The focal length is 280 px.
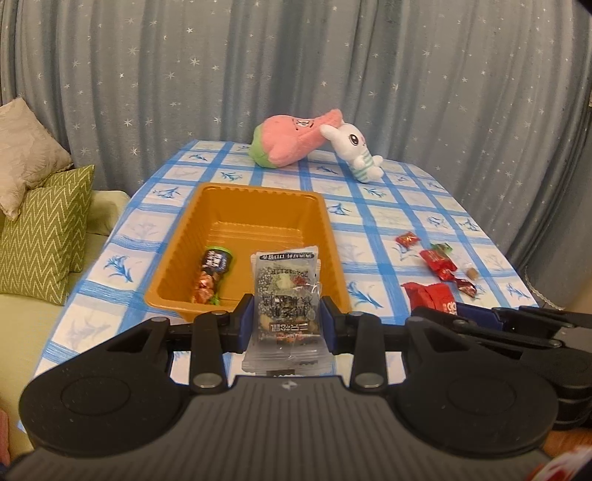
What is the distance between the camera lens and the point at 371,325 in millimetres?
90

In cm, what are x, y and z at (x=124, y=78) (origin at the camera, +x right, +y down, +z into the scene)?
(-55.6, -52.6, 70.6)

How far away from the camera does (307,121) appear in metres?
0.67

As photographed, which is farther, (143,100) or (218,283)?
(143,100)

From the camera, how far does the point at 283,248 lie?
451 mm

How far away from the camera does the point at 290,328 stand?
0.14 meters

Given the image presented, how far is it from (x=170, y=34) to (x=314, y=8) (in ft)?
1.53

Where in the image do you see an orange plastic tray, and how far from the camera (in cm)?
[259, 207], 47.7 cm

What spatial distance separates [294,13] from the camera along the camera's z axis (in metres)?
0.68

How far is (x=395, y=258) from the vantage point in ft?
1.51

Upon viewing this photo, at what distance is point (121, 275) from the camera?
34.6 cm

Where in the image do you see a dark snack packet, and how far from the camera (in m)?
(209, 276), 0.340 m

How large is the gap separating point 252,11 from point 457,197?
1.10 meters

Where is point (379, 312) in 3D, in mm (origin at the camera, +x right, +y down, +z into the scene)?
(125, 109, 358)

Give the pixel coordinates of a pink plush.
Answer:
(292,143)

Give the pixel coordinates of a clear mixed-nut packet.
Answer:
[287,292]

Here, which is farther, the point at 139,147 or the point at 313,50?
the point at 139,147

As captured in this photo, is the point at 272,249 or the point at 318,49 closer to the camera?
the point at 272,249

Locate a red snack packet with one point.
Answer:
[429, 296]

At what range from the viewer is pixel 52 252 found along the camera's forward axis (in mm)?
598

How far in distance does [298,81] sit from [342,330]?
93.7 centimetres

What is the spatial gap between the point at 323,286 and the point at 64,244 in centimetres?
78.8

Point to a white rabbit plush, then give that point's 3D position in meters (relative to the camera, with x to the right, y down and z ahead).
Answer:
(355, 148), at (0.163, -0.207, 0.633)
